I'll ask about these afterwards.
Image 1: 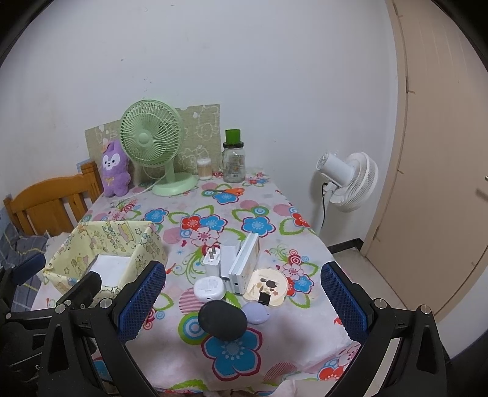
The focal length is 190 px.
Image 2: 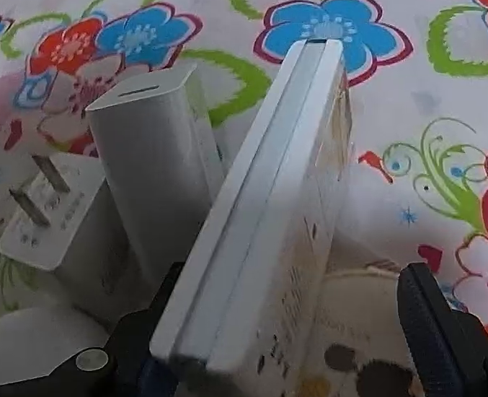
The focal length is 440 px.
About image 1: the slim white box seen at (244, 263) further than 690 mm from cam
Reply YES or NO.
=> NO
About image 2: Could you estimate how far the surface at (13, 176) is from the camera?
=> The distance from the camera to the surface at (13, 176) comes out to 198 mm.
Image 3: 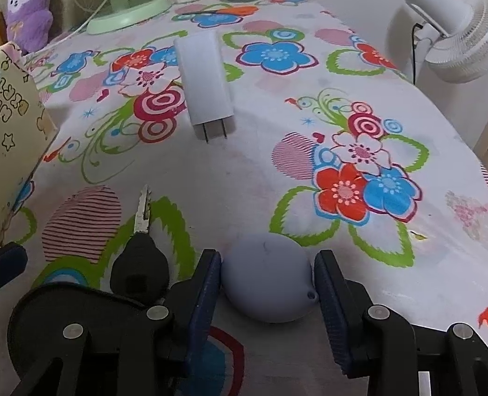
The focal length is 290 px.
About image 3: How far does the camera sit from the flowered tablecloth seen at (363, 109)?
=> Looking through the camera, the flowered tablecloth seen at (363, 109) is about 201 mm away.
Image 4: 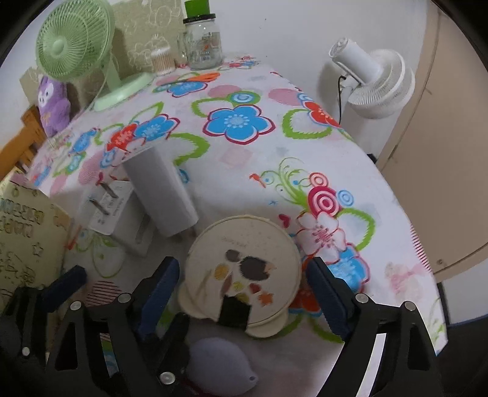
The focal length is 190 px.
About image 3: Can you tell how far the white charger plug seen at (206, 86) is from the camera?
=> The camera depth at the white charger plug seen at (206, 86) is 163 mm.
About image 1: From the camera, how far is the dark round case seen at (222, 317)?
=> From the lens, the dark round case seen at (222, 317) is about 222 mm away.
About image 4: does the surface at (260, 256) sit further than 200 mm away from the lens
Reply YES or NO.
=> NO
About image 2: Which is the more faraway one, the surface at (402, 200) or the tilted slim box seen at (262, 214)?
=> Checking the surface at (402, 200) against the tilted slim box seen at (262, 214), the farther from the camera turns out to be the surface at (402, 200).
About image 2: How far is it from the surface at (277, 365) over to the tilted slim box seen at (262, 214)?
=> The segment joining the surface at (277, 365) and the tilted slim box seen at (262, 214) has a length of 35 mm.
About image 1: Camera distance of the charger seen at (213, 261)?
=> The depth of the charger seen at (213, 261) is 300 mm.
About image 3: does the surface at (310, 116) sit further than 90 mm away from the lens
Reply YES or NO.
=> YES
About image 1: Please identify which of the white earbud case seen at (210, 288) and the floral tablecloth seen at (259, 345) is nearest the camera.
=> Checking the white earbud case seen at (210, 288) against the floral tablecloth seen at (259, 345), the one with less depth is the floral tablecloth.
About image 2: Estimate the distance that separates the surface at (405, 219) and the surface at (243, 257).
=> The distance of the surface at (405, 219) from the surface at (243, 257) is about 79 mm.
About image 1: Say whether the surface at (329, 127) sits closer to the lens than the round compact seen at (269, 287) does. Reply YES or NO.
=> NO
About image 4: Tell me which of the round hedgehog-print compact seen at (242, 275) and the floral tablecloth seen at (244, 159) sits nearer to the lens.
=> Comparing the round hedgehog-print compact seen at (242, 275) and the floral tablecloth seen at (244, 159), the smaller distance from the camera belongs to the round hedgehog-print compact.
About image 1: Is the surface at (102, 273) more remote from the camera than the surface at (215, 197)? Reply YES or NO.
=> NO
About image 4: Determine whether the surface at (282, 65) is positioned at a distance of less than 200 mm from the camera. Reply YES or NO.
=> NO
